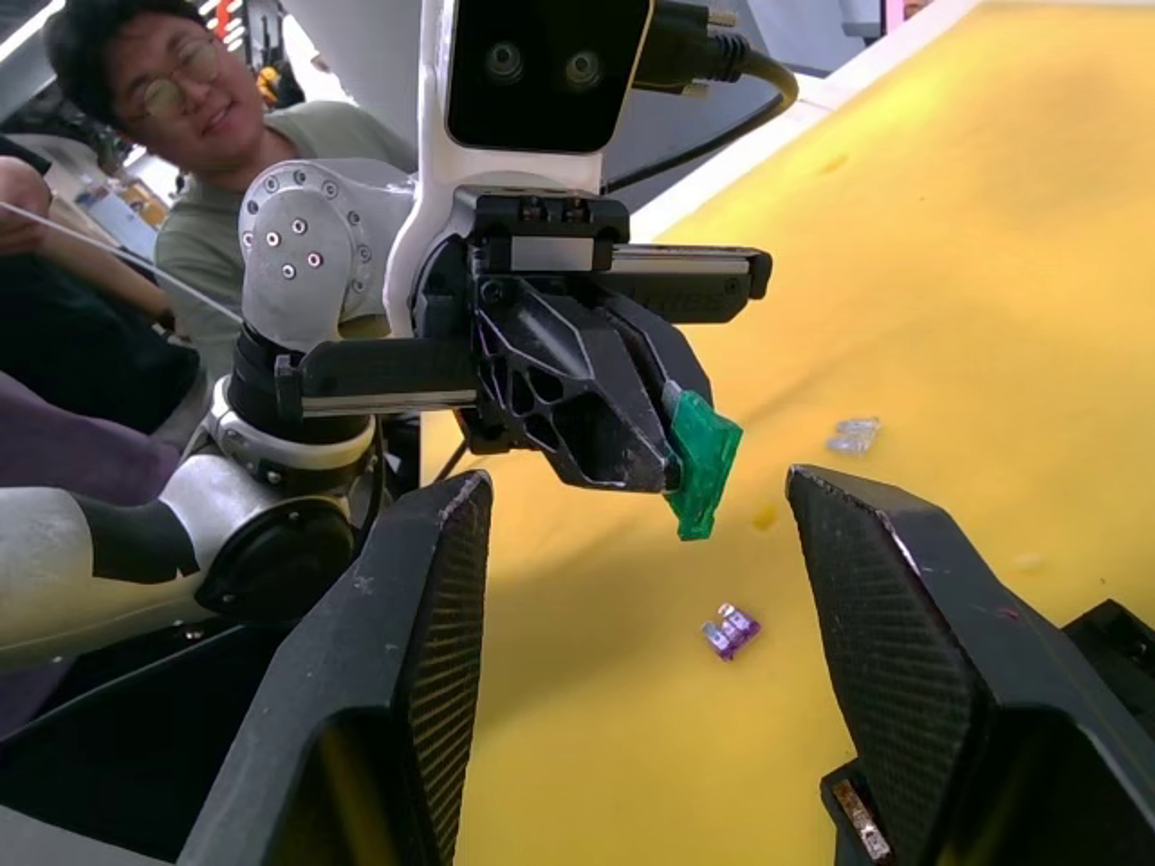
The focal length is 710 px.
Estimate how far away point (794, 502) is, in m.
0.100
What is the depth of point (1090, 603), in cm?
21.8
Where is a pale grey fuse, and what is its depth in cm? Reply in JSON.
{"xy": [854, 437], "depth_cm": 31.6}
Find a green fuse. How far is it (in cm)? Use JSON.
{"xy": [702, 466], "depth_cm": 10.0}
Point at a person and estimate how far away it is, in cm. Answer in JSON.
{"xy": [127, 109], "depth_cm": 83.8}
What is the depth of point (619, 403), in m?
0.109
